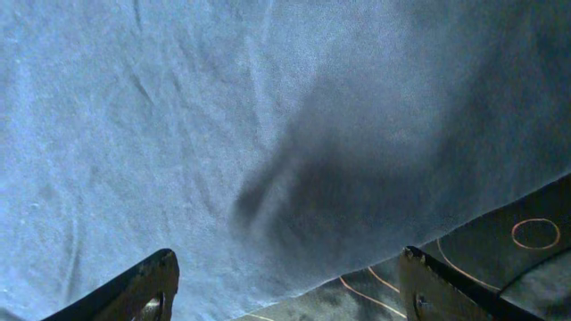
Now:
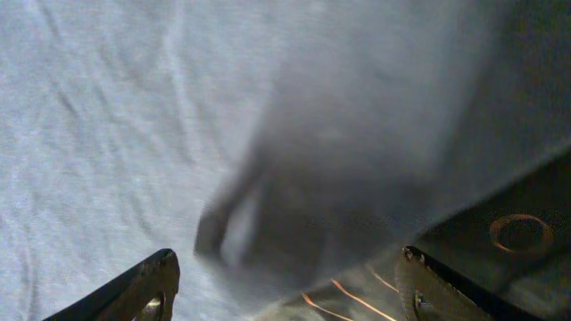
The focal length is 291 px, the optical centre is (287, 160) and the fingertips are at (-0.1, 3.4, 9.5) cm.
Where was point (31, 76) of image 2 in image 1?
[105, 57]
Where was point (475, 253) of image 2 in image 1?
[496, 248]
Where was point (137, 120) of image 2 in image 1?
[211, 108]
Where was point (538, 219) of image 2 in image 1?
[552, 223]
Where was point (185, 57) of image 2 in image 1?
[265, 57]
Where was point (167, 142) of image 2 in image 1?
[239, 130]
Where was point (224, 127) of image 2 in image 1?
[297, 122]
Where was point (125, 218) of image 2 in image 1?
[188, 196]
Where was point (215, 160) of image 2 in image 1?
[285, 150]
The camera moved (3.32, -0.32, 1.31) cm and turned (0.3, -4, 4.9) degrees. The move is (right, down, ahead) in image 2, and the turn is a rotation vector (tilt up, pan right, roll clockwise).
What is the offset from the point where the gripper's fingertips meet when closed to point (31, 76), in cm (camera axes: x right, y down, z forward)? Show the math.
In image 1: (105, 57)
Lens distortion: small
With the camera's turn undone = (105, 57) rotated by (-0.3, 4, -4.9) degrees = (125, 77)
Shift in x = 125 - 31 = 94 px
Pixels from centre = 125 - 287 = -162 px
Depth = (focal length * move right - pixels from centre * move ahead) / shift = (291 * 3.32 - (-162) * 1.31) / 94 = (966.12 - (-212.22)) / 94 = 1178.34 / 94 = 12.5 cm
Right of the camera: about -11.2 cm
Down from the camera: about -3.7 cm
From the fingertips = (right, down, depth) - fingertips = (-11.2, -3.7, 12.5) - (-0.1, 3.4, 9.5) = (-11.1, -7.1, 3.0) cm
Would the fingertips close on that exact spot? no
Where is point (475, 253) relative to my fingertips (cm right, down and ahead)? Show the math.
In image 1: (496, 248)
Lens distortion: small
With the camera's turn undone = (496, 248) rotated by (-0.3, 4, -4.9) degrees = (536, 235)
Shift in x = 536 - 475 = 61 px
Pixels from centre = 536 - 287 = 249 px
Depth = (focal length * move right - pixels from centre * move ahead) / shift = (291 * 3.32 - 249 * 1.31) / 61 = (966.12 - 326.19) / 61 = 639.93 / 61 = 10.5 cm
Right of the camera = (x - centre x) * depth / focal length = (475 - 287) * 10.5 / 291 = 6.8 cm
Down from the camera = (y - centre y) * depth / focal length = (253 - 160) * 10.5 / 291 = 3.4 cm
From the fingertips = (right, down, depth) - fingertips = (6.8, 3.4, 10.5) - (-0.1, 3.4, 9.5) = (6.9, 0.0, 1.0) cm
Would the fingertips close on that exact spot? no
